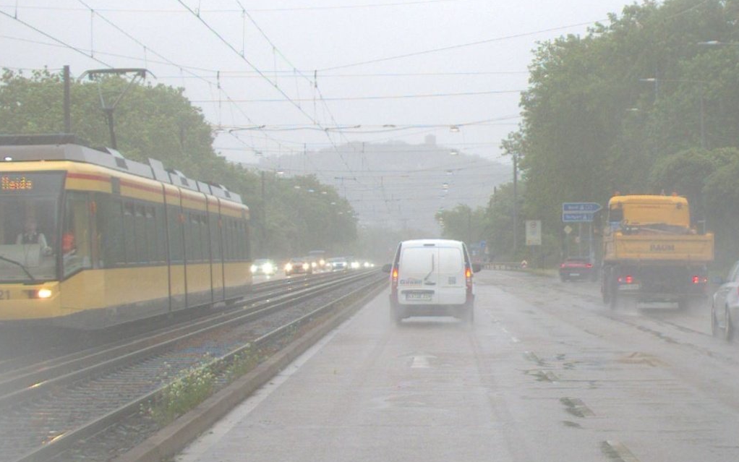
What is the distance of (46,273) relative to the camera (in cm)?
4051

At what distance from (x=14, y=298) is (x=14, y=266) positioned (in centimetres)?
65

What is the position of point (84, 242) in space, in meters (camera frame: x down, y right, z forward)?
(0.19, -4.77, 41.78)

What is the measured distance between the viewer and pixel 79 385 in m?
28.7

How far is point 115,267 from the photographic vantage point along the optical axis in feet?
136

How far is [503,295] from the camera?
50220mm

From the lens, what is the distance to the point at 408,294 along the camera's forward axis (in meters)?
50.1

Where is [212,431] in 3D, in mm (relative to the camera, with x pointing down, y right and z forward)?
(1571, -1241, 19639)

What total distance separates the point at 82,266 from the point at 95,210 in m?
0.95

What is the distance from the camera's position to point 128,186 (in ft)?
139

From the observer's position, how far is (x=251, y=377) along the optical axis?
26761 mm

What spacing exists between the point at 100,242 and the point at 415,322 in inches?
395

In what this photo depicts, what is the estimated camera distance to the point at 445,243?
50151 mm

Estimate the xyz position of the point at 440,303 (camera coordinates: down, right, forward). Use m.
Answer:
(1.44, 1.44, 49.99)

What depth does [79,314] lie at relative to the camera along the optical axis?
40.4 meters
